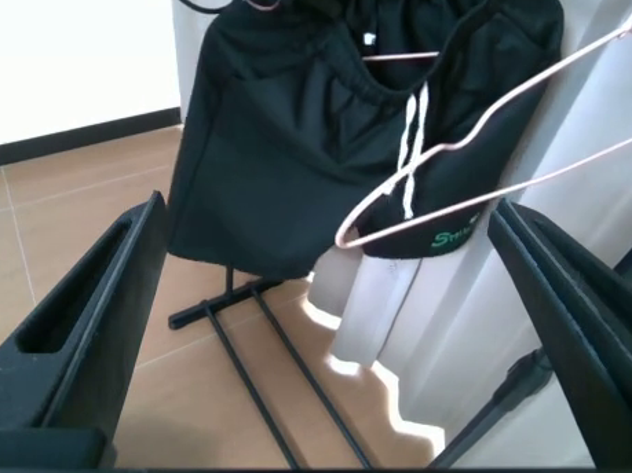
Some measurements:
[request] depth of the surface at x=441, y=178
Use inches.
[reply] approximately 24.1in
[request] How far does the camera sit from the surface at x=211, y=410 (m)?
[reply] approximately 1.226m
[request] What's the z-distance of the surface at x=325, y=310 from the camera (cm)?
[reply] approximately 150.1cm
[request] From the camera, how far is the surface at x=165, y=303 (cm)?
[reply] approximately 143.6cm
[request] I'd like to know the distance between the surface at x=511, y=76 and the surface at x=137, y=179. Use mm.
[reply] approximately 1606mm
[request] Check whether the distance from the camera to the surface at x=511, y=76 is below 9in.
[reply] no
